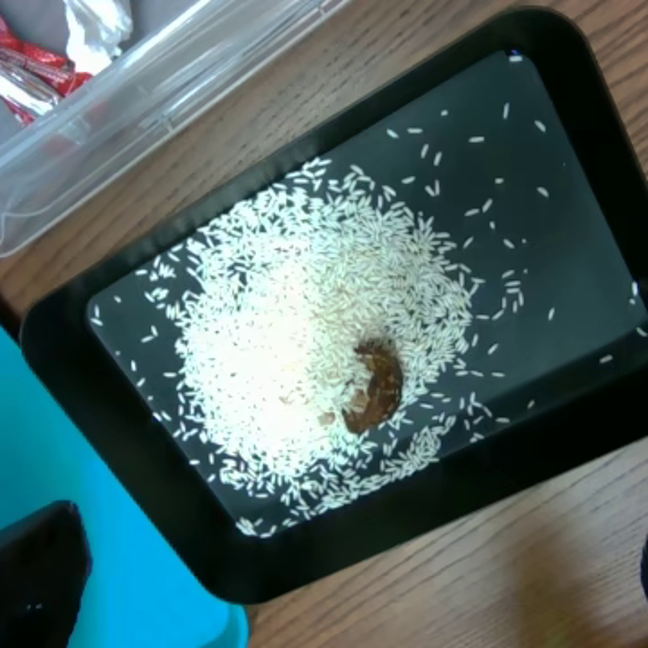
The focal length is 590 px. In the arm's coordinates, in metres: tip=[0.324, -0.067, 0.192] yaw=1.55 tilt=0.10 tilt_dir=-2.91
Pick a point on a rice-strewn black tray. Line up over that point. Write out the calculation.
Rice-strewn black tray: at (602, 369)
Going straight down, the gripper lands at: (375, 263)
Gap right in the image ≈ 0.115 m
Gap up in the image ≈ -0.054 m
Image right, in the arm's axes = (cos(yaw), sin(yaw)) = (cos(1.55), sin(1.55)) = (0.021, 1.000)
Image up, in the arm's axes = (-sin(yaw), cos(yaw)) = (-1.000, 0.021)
Move = gap right × image right + gap up × image up = 0.115 × (0.021, 1.000) + (-0.054) × (-1.000, 0.021) = (0.056, 0.114) m
Goal = tip + move = (0.324, -0.067) + (0.056, 0.114) = (0.380, 0.047) m
Length of the move = √(0.056² + 0.114²) = 0.127 m
Lined up already (within 0.02 m)? 0.127 ≥ 0.02, so no
